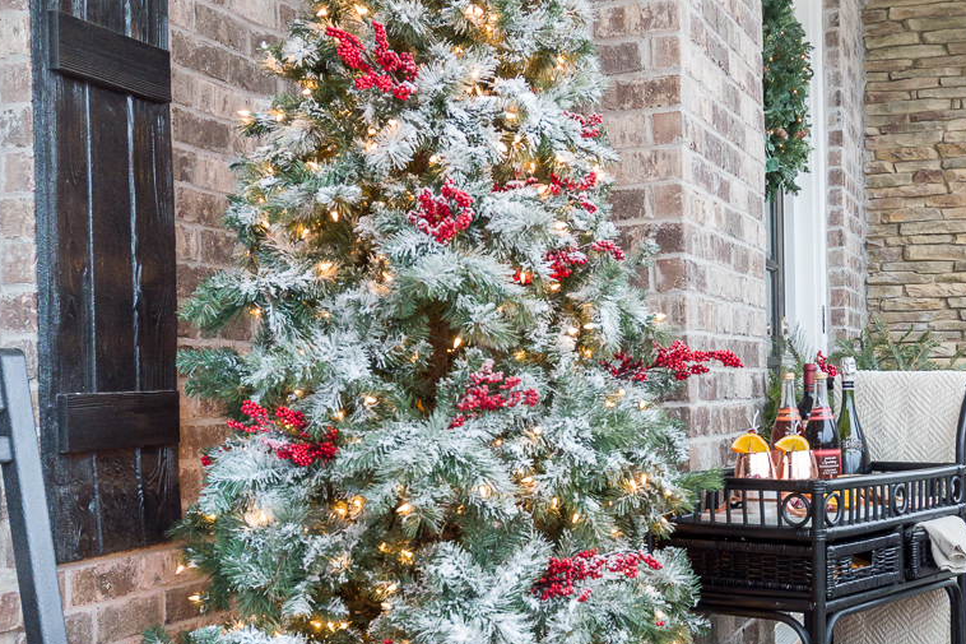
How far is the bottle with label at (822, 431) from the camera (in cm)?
322.5
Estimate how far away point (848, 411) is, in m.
3.221
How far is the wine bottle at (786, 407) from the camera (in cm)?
310.0
